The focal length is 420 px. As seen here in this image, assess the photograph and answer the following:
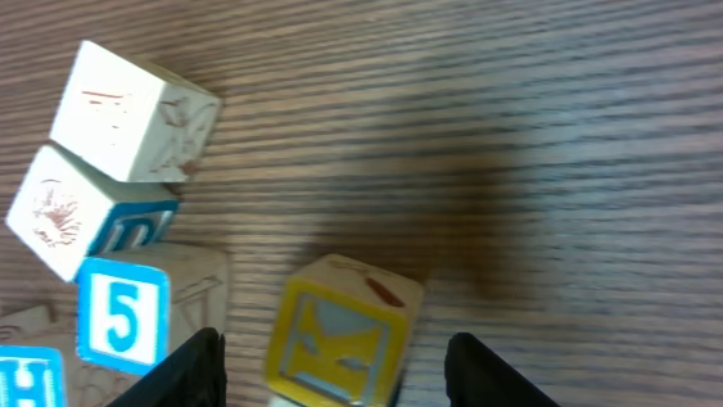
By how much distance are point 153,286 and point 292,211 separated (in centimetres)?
4.5

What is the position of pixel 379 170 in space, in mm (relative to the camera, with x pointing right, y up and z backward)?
(5, 10, -123)

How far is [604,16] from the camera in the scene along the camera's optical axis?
0.107m

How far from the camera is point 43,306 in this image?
0.512 ft

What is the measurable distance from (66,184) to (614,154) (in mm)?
149

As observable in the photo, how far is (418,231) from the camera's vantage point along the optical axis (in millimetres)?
121

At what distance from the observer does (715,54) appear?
101 mm

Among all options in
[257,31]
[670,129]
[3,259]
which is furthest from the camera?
[3,259]

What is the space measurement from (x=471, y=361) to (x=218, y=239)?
0.297ft

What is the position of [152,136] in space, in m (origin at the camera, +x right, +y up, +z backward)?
(-0.057, 0.018, -0.111)

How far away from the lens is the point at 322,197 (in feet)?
0.418

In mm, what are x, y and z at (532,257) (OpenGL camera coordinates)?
(46, -14, -114)

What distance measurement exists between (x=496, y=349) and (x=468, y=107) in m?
0.068

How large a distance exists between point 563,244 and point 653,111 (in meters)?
0.039

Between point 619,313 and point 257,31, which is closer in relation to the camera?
point 619,313

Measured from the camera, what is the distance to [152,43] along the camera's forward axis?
0.461 ft

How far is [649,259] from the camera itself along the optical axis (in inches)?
4.20

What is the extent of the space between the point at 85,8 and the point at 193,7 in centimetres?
4.7

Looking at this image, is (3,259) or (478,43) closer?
(478,43)

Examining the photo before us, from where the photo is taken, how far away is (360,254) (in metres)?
0.125

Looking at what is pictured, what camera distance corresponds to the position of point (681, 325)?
0.106 meters

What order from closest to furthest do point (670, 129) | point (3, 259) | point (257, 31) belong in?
point (670, 129), point (257, 31), point (3, 259)
